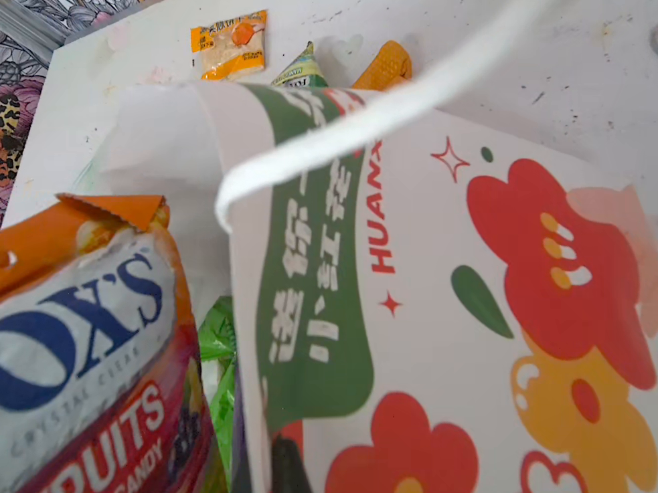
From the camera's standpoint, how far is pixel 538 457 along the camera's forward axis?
14.8 centimetres

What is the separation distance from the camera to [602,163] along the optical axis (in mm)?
324

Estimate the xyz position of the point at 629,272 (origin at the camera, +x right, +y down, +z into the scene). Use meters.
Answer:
(0.139, 0.010, 0.235)

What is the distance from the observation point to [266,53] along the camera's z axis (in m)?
0.491

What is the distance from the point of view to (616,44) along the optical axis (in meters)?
0.339

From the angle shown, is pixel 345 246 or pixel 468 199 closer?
pixel 345 246

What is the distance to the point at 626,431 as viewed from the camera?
0.593 ft

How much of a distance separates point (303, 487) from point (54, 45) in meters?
0.926

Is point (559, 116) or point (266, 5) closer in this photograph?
point (559, 116)

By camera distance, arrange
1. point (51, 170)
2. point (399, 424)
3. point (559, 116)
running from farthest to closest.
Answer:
point (51, 170) → point (559, 116) → point (399, 424)

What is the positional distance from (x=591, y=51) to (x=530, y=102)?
0.166 ft

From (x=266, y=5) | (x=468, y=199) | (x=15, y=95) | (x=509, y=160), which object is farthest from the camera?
(x=15, y=95)

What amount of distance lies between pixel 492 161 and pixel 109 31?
68.5cm

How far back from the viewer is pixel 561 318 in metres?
0.183

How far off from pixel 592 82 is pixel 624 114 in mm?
31

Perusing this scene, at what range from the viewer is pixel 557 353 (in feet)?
0.568

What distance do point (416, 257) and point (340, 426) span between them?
0.196ft

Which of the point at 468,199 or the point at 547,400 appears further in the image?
the point at 468,199

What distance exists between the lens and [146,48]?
1.976 feet

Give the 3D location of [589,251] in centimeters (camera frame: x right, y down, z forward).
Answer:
(11.2, 0.1, 21.7)

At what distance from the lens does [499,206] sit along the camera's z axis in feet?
0.628

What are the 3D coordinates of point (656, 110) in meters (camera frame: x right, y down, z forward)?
(0.210, -0.085, 0.319)

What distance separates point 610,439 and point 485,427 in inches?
2.46
